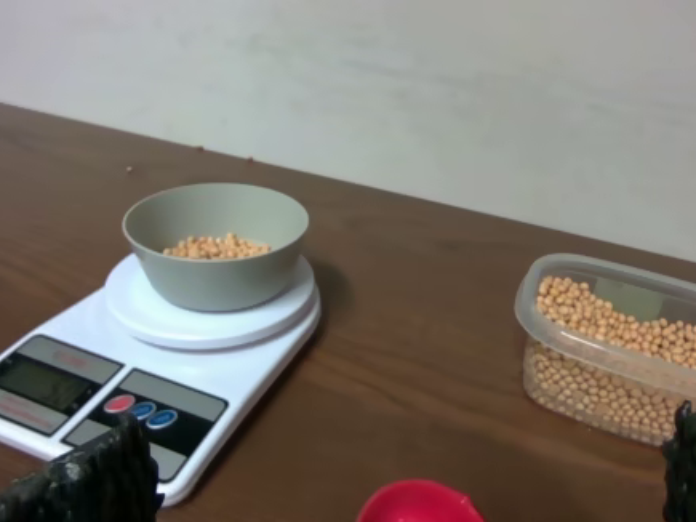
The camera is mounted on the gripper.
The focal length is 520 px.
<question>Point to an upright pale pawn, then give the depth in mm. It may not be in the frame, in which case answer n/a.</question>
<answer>n/a</answer>
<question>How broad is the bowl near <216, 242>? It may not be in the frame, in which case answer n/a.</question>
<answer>Around 98 mm.</answer>
